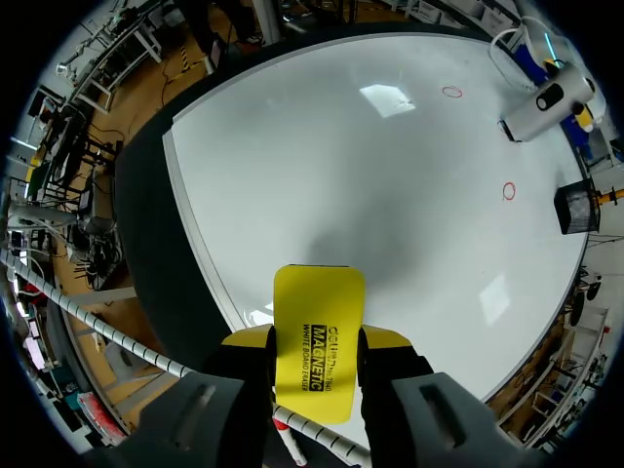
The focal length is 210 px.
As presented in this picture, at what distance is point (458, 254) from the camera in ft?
0.57

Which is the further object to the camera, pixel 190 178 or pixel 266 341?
pixel 190 178

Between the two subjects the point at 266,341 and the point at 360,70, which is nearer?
the point at 266,341

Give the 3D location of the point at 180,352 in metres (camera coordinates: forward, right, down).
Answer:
(0.180, -0.165, 0.137)

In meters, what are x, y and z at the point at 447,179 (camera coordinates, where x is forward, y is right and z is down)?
(0.178, 0.137, -0.062)

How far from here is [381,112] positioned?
0.19m

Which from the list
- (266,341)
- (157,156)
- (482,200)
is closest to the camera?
(266,341)

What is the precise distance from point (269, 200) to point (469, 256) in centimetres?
21.1

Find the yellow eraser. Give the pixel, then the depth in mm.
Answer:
(319, 312), 95 mm

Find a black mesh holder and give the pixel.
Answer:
(575, 207)

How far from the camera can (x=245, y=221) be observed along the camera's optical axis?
185 millimetres

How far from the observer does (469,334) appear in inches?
6.46

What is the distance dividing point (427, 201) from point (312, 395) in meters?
0.19

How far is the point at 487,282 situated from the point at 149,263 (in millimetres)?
397

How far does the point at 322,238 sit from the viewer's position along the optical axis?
0.18 meters

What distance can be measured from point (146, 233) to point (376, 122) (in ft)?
0.99

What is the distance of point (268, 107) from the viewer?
0.636 ft

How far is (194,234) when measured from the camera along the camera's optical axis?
0.19 meters

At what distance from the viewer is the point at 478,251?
171 millimetres
